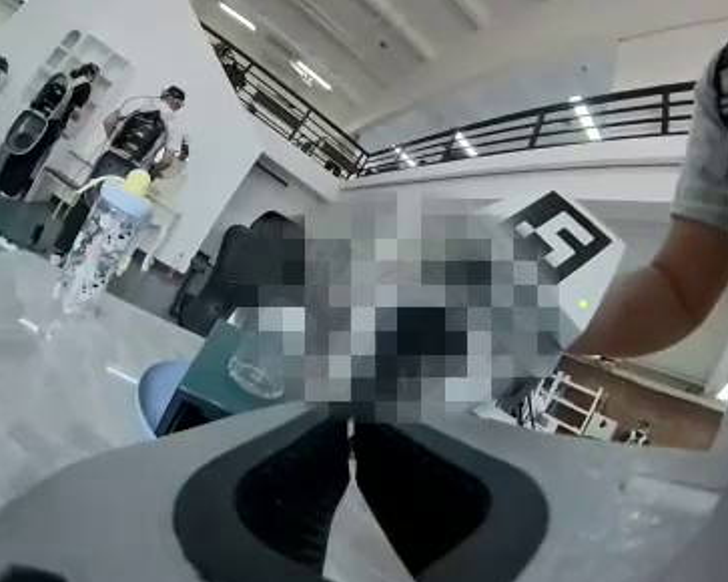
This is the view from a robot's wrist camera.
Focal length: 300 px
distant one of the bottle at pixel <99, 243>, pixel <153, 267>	pixel <153, 267>
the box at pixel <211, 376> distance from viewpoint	0.31 meters
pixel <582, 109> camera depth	2.33 meters
